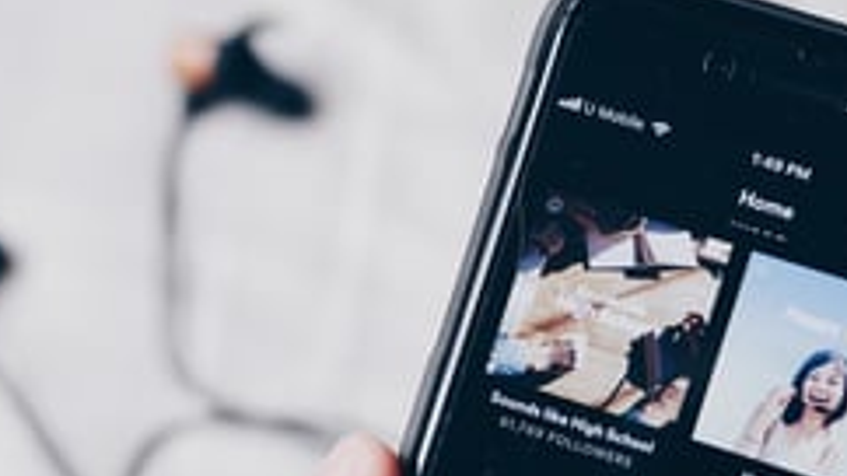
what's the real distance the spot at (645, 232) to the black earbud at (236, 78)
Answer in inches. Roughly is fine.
4
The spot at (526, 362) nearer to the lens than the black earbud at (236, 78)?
yes
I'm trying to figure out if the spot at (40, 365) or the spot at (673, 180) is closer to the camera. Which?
spot at (673, 180)
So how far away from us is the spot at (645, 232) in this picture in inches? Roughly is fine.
15
